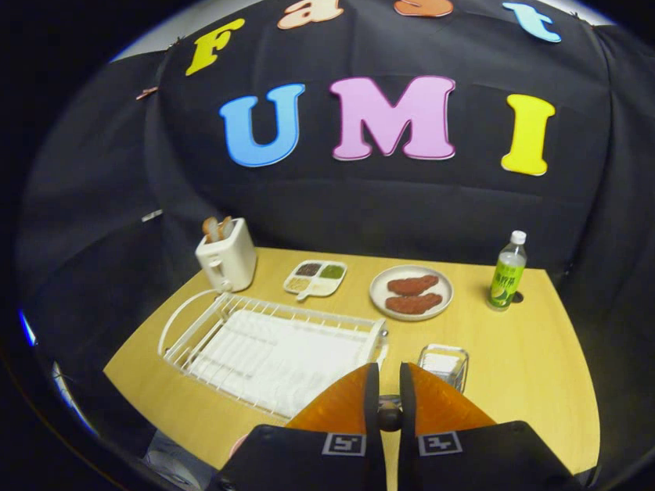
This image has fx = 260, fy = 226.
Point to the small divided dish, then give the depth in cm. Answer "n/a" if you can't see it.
<314, 277>, 66.6 centimetres
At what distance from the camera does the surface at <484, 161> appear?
58.8 centimetres from the camera.
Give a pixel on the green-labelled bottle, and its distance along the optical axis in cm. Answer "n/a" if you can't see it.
<508, 272>, 40.4 centimetres
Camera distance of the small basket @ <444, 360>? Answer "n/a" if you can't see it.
Close to 31.3 centimetres.
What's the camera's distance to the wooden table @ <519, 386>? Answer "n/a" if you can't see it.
Close to 27.2 centimetres.
